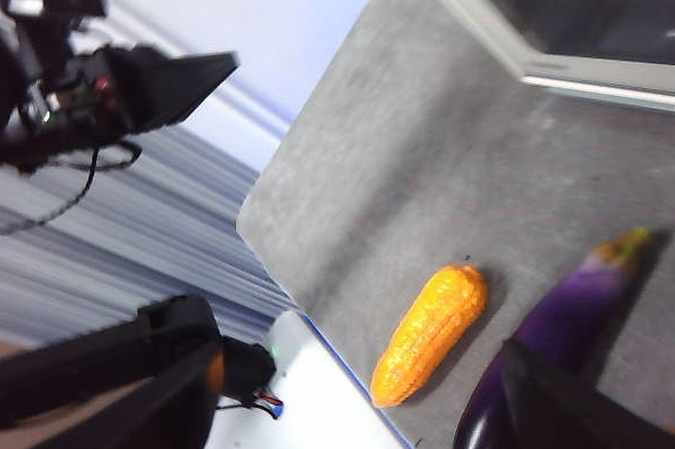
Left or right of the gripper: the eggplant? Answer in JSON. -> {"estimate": "right"}
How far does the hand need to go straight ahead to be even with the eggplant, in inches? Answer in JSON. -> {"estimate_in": 7.2}
